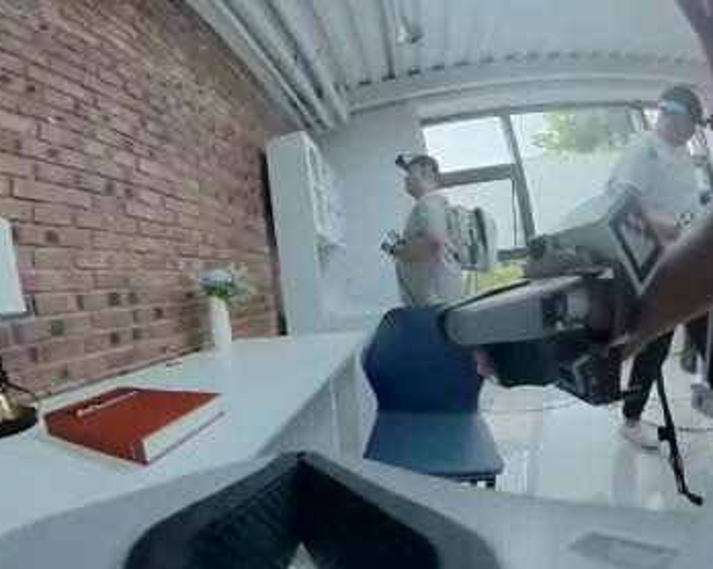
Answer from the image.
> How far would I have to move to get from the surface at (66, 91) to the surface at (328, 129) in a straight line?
103.1 in
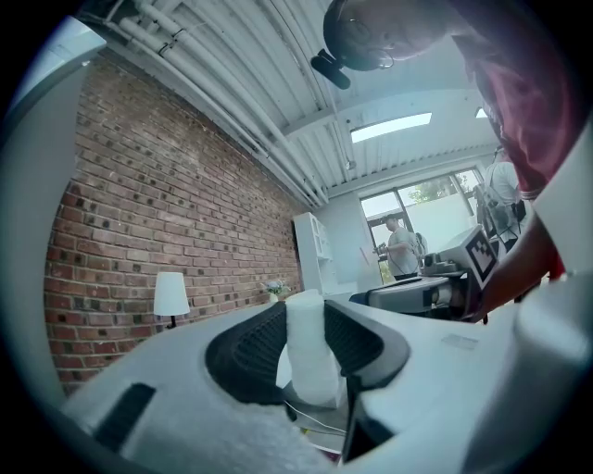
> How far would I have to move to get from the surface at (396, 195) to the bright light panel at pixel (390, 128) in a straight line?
76.2 in
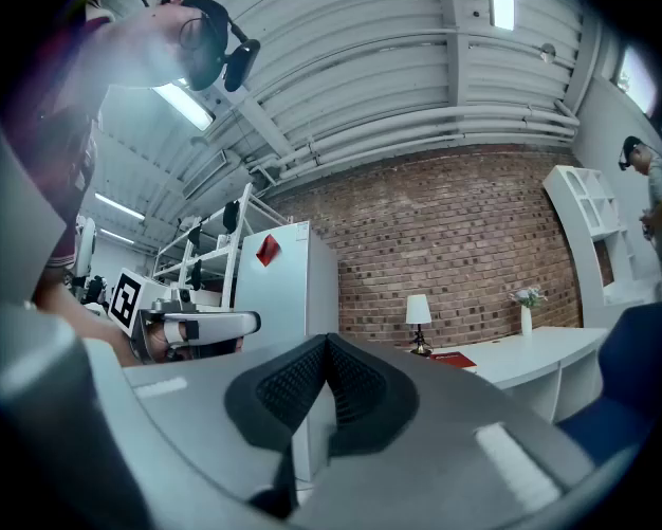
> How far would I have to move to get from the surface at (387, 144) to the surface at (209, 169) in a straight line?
85.7 in
